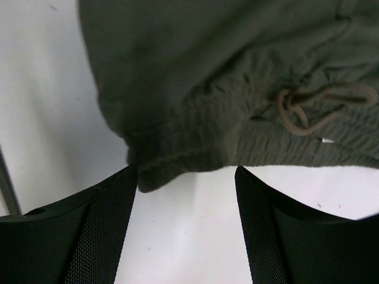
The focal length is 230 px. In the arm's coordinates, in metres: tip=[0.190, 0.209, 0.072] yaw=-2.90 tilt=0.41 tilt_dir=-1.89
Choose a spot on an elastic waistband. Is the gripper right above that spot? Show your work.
Elastic waistband: pixel (237, 142)
Going straight down, the gripper lands at: (176, 141)
Gap right in the picture ~ 0.057 m
Gap up in the picture ~ -0.018 m
Picture right, in the arm's axes = (cos(yaw), sin(yaw)) = (cos(-2.90), sin(-2.90)) = (-0.971, -0.239)
Picture up, in the arm's axes = (-sin(yaw), cos(yaw)) = (0.239, -0.971)
Move = gap right * picture right + gap up * picture up = 0.057 * (-0.971, -0.239) + (-0.018) * (0.239, -0.971) = (-0.060, 0.004) m
Goal = tip + move = (0.190, 0.209) + (-0.060, 0.004) = (0.130, 0.213) m
Distance to move = sqrt((-0.060)**2 + 0.004**2) = 0.060 m
Lined up (within 0.02 m)? 0.060 >= 0.02, so no
